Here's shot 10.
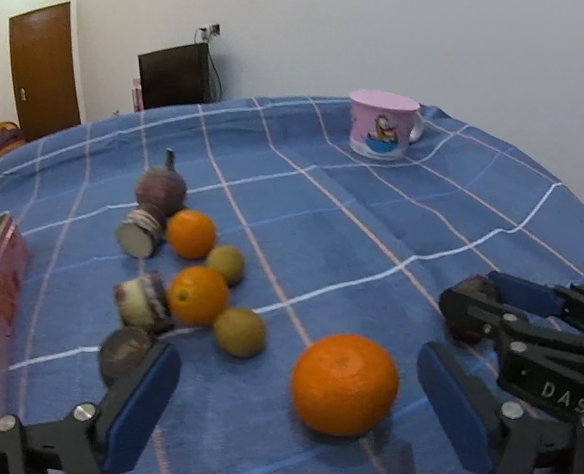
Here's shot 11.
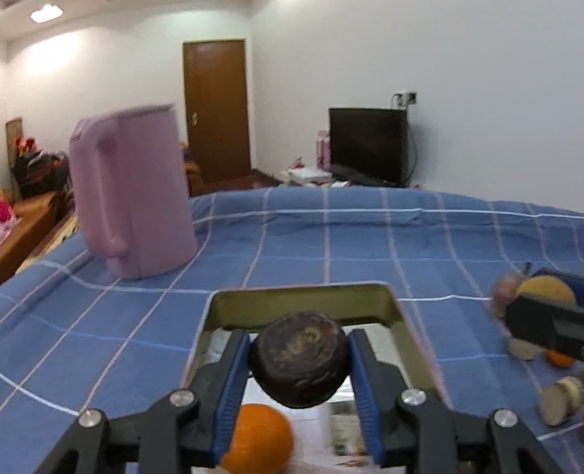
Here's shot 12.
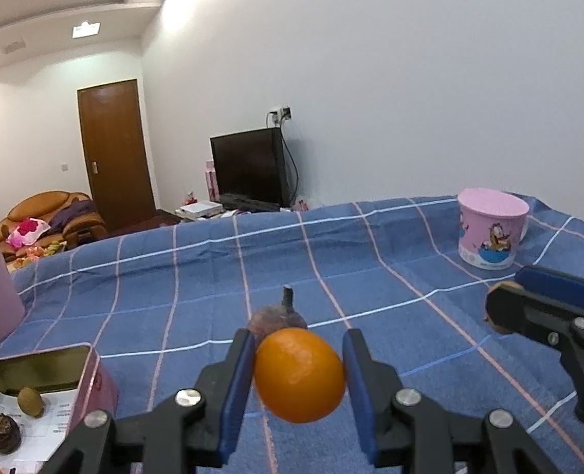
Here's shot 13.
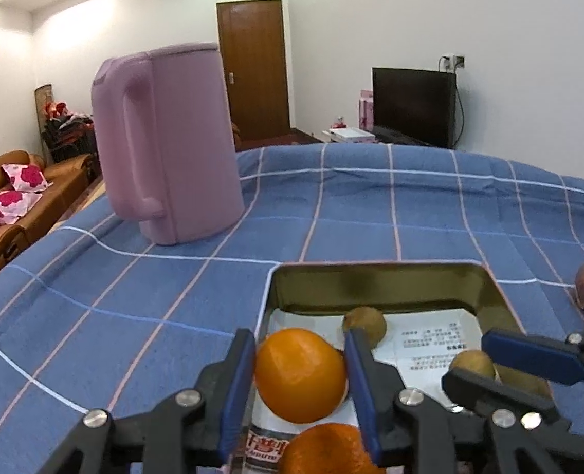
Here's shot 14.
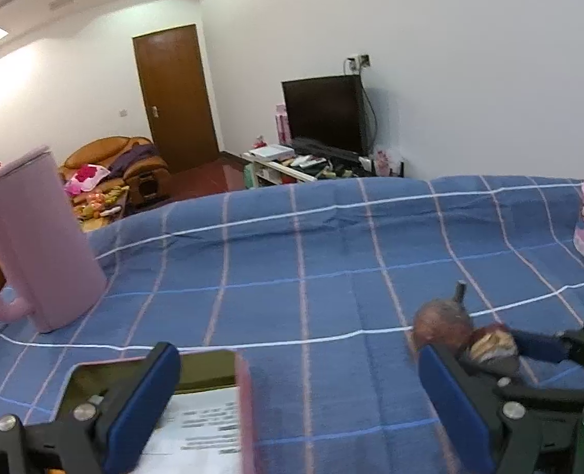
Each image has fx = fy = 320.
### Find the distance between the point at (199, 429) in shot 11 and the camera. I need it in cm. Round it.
Approx. 7 centimeters.

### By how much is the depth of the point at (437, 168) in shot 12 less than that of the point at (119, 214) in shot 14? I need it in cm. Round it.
76 centimeters.

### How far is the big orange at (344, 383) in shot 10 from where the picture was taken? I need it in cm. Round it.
Approx. 11 centimeters.

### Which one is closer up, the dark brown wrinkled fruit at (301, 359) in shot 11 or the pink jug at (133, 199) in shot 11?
The dark brown wrinkled fruit.

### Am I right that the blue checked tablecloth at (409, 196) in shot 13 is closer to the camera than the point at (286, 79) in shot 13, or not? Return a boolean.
True

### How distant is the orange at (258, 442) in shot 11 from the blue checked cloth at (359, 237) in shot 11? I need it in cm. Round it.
Approx. 33 centimeters.

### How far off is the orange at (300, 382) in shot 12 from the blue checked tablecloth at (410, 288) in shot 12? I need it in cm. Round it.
Approx. 26 centimeters.

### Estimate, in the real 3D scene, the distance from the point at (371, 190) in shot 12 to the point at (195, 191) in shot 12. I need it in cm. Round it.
Approx. 219 centimeters.

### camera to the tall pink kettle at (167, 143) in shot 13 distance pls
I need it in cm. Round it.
Approx. 29 centimeters.

